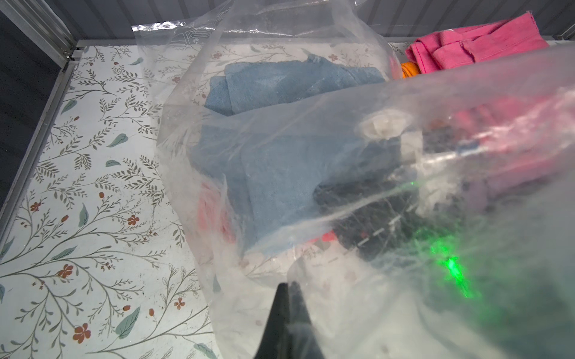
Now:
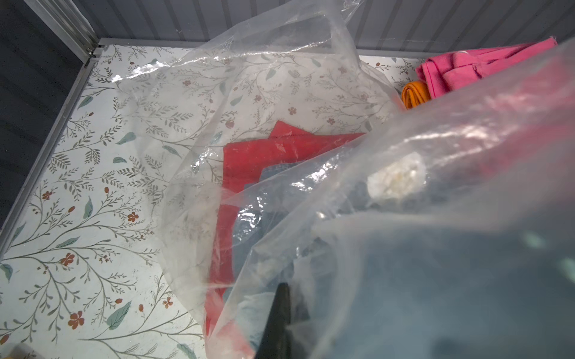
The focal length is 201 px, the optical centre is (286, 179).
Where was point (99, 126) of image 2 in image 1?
[86, 130]
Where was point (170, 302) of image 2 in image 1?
[182, 303]
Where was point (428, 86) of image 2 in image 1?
[419, 65]
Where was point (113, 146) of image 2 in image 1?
[104, 149]
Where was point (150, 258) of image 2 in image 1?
[156, 260]
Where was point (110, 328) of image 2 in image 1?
[120, 337]
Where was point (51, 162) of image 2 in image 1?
[36, 172]
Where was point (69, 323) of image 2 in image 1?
[74, 337]
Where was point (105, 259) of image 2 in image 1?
[107, 267]
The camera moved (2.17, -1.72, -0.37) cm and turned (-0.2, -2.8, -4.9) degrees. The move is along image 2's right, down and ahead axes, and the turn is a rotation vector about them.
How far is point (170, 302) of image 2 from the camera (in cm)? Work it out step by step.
Same point in image 1: (182, 303)
Lens distortion: small, but non-square pixels can throw off triangulation
Estimated depth ≈ 25.9 cm
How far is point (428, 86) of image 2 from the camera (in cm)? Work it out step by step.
Same point in image 1: (419, 65)
Lens distortion: small, but non-square pixels can throw off triangulation
Estimated depth ≈ 33.3 cm
